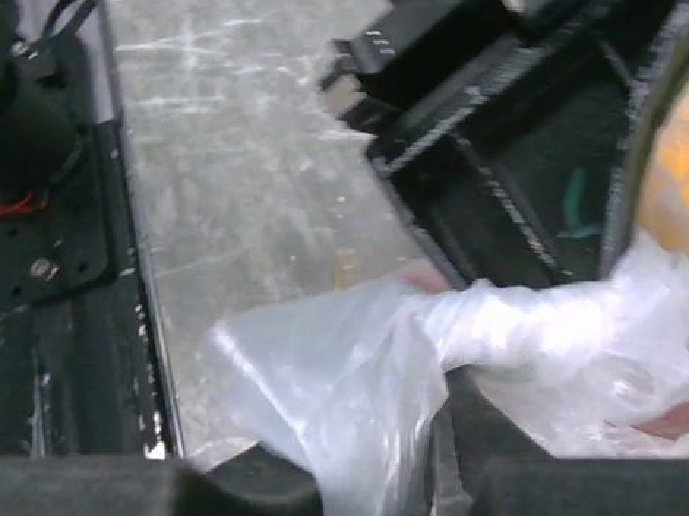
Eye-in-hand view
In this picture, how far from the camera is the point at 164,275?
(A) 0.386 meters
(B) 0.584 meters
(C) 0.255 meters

A

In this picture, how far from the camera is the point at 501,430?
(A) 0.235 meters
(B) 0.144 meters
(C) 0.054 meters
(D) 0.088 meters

D

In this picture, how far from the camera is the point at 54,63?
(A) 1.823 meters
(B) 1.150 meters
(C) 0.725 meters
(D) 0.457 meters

D

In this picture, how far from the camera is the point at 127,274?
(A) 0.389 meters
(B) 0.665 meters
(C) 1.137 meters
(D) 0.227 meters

A

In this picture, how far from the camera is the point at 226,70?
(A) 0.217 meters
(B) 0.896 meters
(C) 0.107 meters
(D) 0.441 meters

D

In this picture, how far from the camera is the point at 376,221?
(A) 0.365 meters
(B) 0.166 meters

A

